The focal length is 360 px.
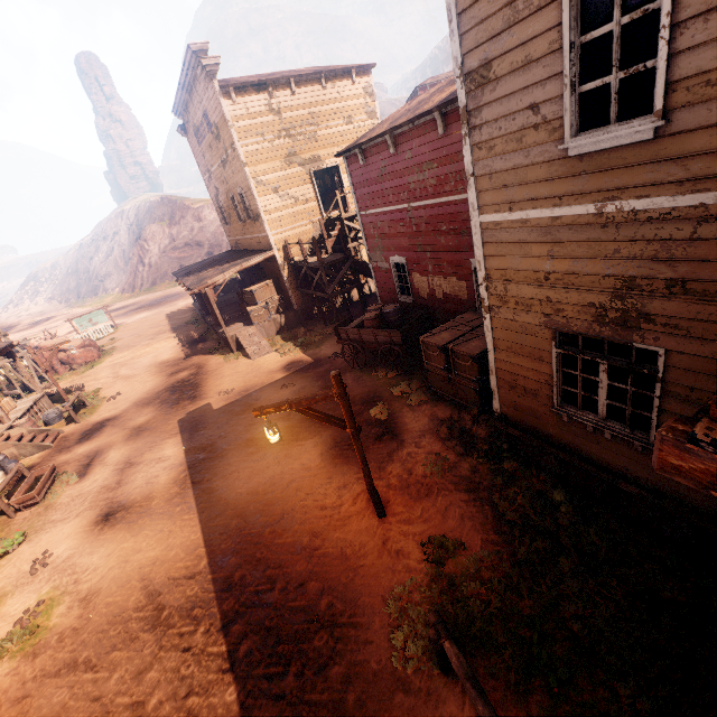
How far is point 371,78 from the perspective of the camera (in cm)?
1853

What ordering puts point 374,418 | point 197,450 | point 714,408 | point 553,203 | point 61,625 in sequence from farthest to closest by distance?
point 197,450 > point 374,418 > point 61,625 > point 553,203 > point 714,408

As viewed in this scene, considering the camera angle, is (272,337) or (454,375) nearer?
(454,375)

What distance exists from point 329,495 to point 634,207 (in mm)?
7366

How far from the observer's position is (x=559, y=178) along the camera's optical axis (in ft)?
14.6

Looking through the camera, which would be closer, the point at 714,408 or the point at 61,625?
the point at 714,408

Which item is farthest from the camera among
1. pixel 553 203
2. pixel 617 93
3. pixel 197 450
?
pixel 197 450

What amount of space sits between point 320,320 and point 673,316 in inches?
658

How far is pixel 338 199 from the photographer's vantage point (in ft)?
56.7

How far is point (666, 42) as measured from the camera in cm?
318

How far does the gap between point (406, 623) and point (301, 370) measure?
10.3 meters

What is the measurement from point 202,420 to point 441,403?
8553 millimetres

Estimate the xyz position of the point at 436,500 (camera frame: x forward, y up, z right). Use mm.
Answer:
(7301, -2886, 1586)

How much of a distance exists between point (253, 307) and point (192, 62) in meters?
11.0

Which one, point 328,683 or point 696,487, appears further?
point 328,683

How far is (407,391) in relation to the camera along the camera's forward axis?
1112 centimetres

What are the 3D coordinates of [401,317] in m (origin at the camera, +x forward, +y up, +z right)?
(12.47, 1.42, 1.50)

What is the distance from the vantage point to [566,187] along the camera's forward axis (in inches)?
174

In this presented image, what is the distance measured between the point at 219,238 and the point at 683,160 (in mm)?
60887

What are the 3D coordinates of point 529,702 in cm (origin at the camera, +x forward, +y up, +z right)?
(434, -417, 207)

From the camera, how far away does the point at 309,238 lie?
19016 mm

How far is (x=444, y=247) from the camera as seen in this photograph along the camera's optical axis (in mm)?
10797

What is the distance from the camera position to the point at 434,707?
4.53m
